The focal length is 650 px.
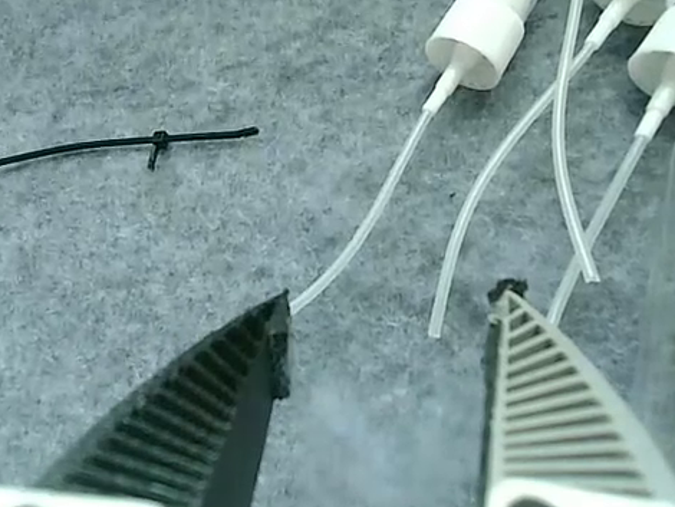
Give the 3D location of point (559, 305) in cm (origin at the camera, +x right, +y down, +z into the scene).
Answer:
(5.7, 1.3, 17.1)

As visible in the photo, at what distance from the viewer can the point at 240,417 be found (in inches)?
4.15

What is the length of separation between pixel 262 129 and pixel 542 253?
0.094 metres

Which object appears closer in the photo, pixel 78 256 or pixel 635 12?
pixel 635 12

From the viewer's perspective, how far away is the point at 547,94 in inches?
7.16

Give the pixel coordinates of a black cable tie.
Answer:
[160, 140]

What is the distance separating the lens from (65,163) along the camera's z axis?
224 mm

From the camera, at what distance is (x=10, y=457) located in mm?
201

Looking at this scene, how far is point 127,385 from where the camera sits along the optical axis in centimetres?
19.7

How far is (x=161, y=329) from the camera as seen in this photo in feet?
0.653

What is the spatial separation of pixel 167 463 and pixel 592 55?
0.160m

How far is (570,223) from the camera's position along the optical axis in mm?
163

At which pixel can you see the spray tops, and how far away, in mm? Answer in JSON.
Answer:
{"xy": [490, 9], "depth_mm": 176}

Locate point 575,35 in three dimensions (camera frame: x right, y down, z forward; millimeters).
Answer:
(65, -60, 180)

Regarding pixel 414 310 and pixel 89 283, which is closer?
pixel 414 310

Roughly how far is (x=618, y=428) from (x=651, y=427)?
0.263ft

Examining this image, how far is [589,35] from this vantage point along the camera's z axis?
0.175 metres

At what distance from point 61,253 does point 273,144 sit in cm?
8.2
